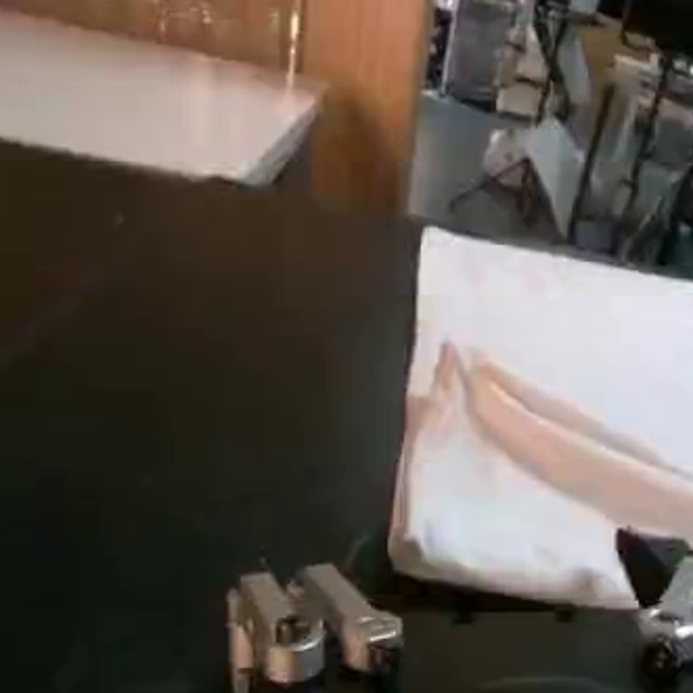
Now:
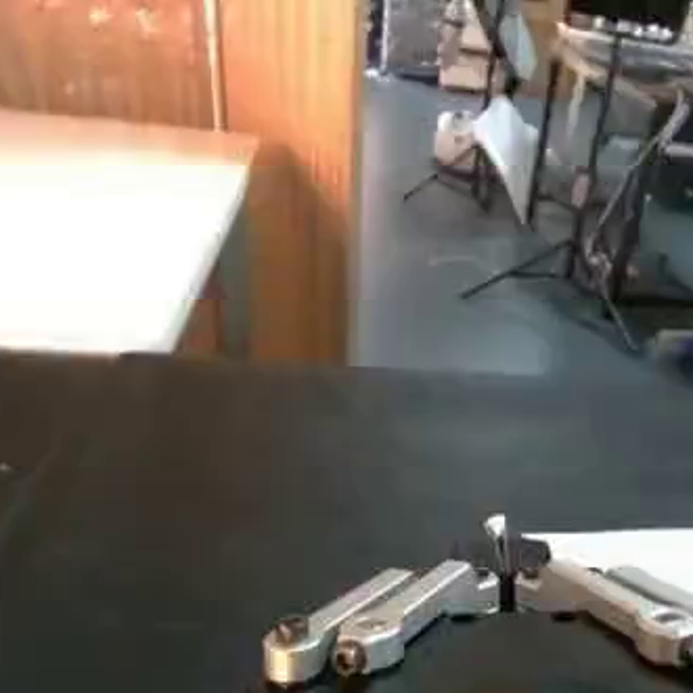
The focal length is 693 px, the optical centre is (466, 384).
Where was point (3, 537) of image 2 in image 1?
[110, 250]
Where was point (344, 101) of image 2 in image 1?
[410, 41]
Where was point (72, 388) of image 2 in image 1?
[165, 185]
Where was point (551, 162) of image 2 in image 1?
[595, 187]
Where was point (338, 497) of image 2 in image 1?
[379, 275]
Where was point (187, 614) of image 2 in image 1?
[253, 310]
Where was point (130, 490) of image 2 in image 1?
[211, 244]
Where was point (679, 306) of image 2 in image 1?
out of view
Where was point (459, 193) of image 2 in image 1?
[504, 206]
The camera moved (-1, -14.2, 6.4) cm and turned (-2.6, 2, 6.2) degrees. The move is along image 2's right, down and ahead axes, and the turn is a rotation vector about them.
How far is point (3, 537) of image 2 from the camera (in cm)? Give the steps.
In image 1: (110, 250)
Lens distortion: small
Corrected for the turn = (110, 250) rotated by (2.6, -2, -6.2) degrees = (61, 256)
Shift in y = 256 - 537 = -281 px
Pixels from centre = 256 - 384 = -128 px
Depth = (focal length * move down - pixels from centre * move ahead) / shift = (693 * (-14.2) - (-128) * 6.4) / (-281) = (-9840.6 - (-819.2)) / (-281) = -9021.4 / (-281) = 32.1 cm
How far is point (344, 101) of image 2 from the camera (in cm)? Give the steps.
In image 1: (410, 41)
Lens distortion: small
Corrected for the turn = (410, 41) rotated by (2.6, -2, -6.2) degrees = (344, 9)
Shift in y = 9 - 101 = -92 px
Pixels from centre = 9 - 384 = -375 px
Depth = (focal length * move down - pixels from centre * move ahead) / shift = (693 * (-14.2) - (-375) * 6.4) / (-92) = (-9840.6 - (-2400)) / (-92) = -7440.6 / (-92) = 80.9 cm
